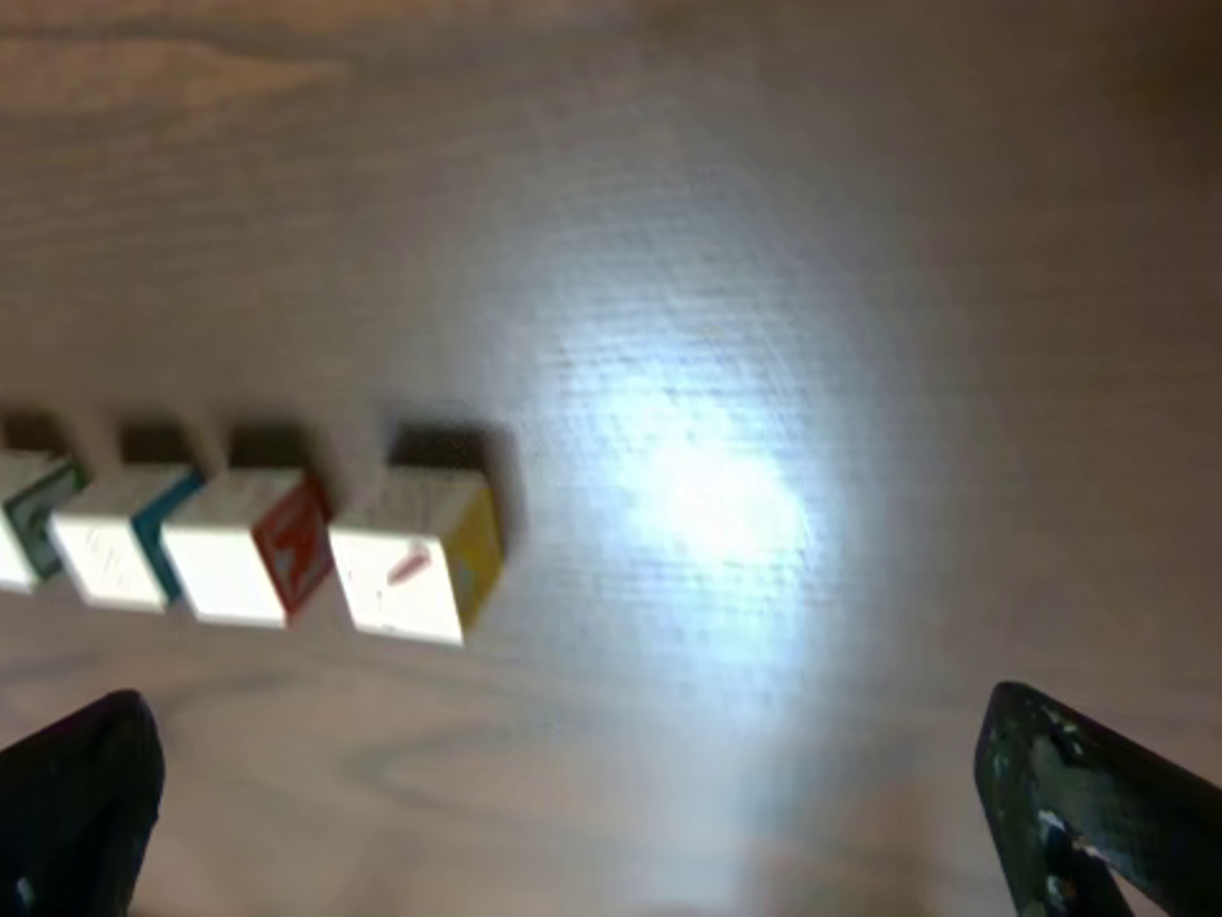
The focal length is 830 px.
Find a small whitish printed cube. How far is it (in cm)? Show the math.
Location: (416, 538)
Edge pixels: (416, 469), (416, 638)
Span in the image = 638 - 469 = 169 px
Actual span ≈ 4.2 cm
Depth = focal length · actual span / span in the image = 830 · 4.2 / 169 = 20.6 cm
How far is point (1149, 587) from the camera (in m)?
0.17
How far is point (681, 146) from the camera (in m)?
0.15
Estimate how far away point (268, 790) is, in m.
0.32
